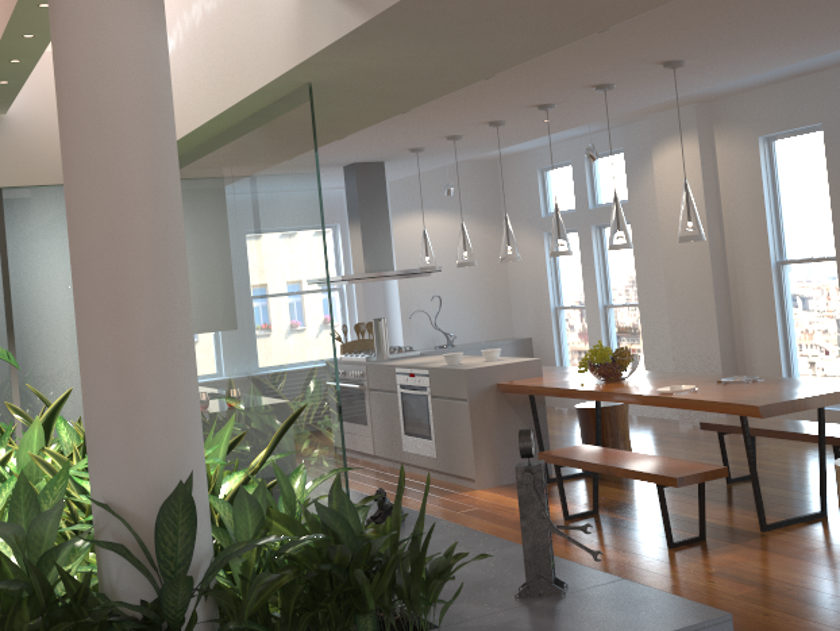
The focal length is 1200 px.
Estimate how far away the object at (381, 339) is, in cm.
996.8
